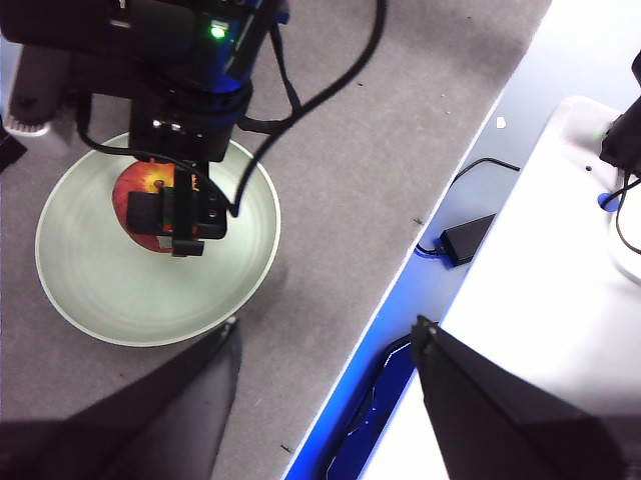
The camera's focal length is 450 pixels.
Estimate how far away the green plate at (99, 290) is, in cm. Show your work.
Real size ≈ 19.3 cm
Edge pixels: (35, 242), (271, 263)
Size in the image = √((271 - 35)² + (263 - 242)²) = 237 px
Depth = focal length × real size / size in the image = 450 × 19.3 / 237 = 36.6 cm
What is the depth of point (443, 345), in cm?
10.9
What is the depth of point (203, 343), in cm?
11.1
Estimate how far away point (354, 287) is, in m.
0.390
